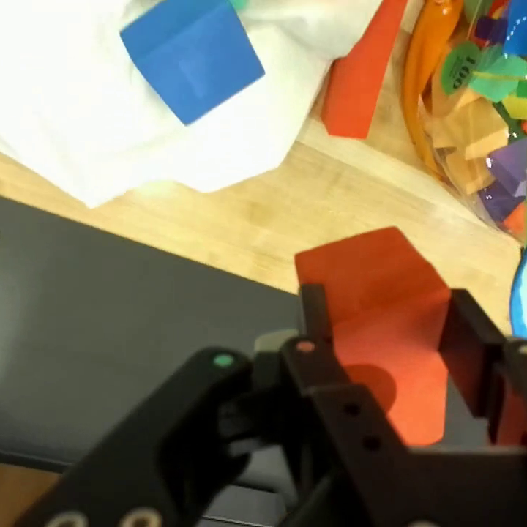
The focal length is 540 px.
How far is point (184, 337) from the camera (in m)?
2.08
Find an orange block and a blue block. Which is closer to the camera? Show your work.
Orange block: pixel (386, 288), depth ≈ 16.2 cm
Blue block: pixel (187, 45), depth ≈ 35.8 cm
Depths: 16.2 < 35.8
Closer to the camera: orange block
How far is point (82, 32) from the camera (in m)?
0.40
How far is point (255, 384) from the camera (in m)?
0.12
